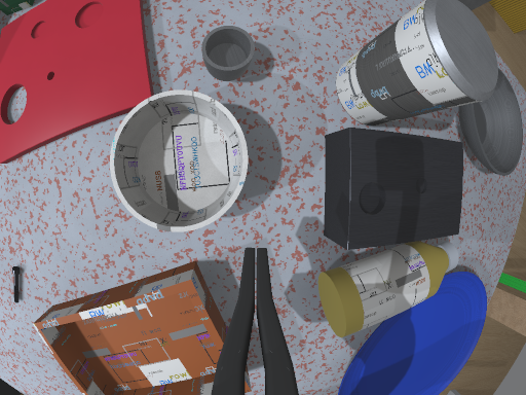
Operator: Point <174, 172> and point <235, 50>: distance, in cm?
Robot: 10.7
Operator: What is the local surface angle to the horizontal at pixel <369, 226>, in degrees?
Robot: 0
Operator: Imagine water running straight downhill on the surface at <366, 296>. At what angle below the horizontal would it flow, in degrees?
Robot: 29
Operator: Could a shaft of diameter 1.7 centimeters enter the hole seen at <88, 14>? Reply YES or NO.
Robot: YES.
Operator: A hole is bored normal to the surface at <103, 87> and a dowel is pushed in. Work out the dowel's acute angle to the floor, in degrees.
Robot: 90
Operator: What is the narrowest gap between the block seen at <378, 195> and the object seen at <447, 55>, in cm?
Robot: 1.1
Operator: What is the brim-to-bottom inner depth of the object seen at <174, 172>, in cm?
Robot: 3.8
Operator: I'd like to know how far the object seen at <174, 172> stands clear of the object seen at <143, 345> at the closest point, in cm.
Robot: 3.5
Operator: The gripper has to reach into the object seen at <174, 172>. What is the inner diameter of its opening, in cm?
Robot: 8.2
